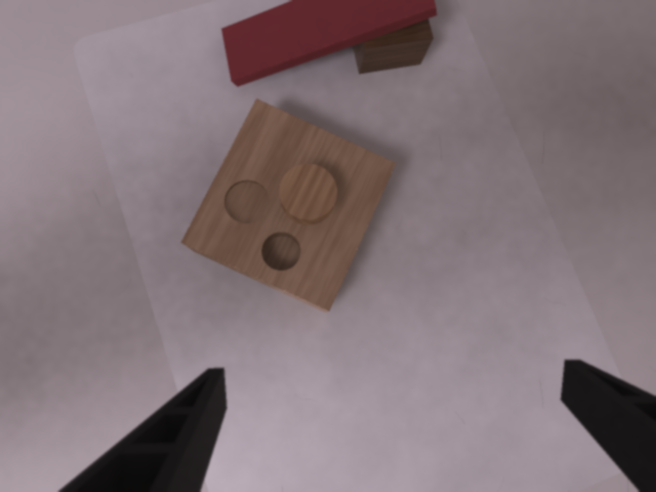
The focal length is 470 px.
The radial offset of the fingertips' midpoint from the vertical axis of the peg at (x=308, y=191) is 12.4 cm.
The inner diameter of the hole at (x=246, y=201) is 3.7 cm.
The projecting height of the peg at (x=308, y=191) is 2.0 cm.
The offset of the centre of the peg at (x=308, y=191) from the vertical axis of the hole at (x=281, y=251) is 5.0 cm.
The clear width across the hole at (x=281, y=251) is 3.2 cm.
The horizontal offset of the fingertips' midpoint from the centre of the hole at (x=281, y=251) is 8.9 cm.
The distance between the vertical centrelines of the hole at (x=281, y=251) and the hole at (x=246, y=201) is 5.1 cm.
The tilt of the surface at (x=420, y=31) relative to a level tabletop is 0°.
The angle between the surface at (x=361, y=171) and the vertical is 90°.
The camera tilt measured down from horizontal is 80°.
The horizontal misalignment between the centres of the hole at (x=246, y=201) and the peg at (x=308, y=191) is 5.1 cm.
